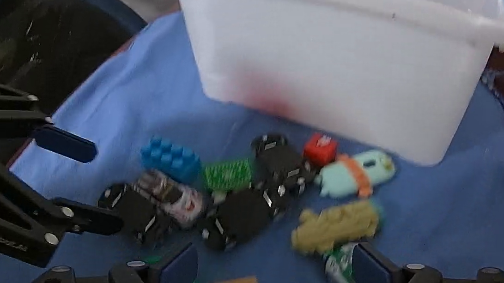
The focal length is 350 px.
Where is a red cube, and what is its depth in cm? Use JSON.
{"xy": [320, 150], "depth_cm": 25.4}
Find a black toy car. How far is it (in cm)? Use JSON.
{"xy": [279, 162], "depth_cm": 25.1}
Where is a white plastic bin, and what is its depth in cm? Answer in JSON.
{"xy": [367, 39], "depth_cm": 20.4}
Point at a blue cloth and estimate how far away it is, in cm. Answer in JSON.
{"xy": [469, 212], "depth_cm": 22.9}
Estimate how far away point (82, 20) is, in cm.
63.1
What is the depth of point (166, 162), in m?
0.247
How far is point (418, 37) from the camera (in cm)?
18.5
